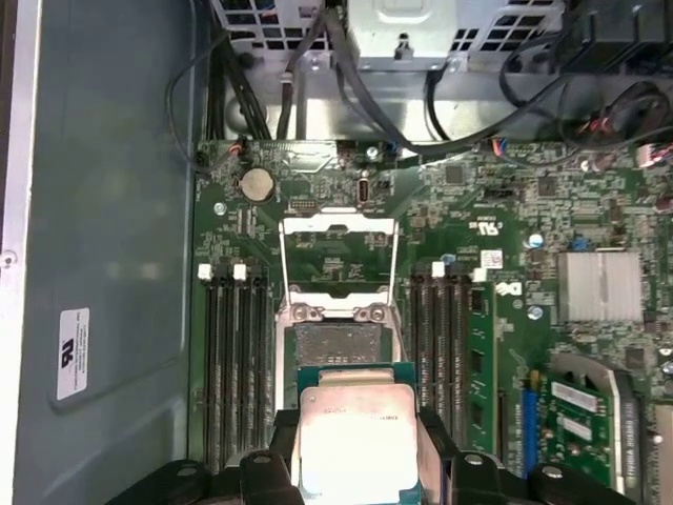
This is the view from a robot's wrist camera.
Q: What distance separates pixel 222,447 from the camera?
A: about 24.8cm
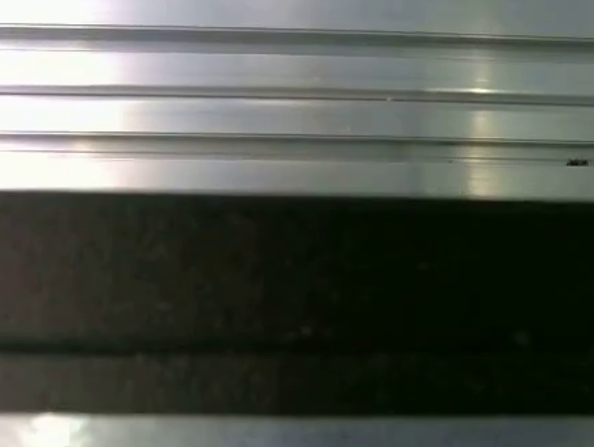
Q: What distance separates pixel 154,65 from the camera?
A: about 21.0cm
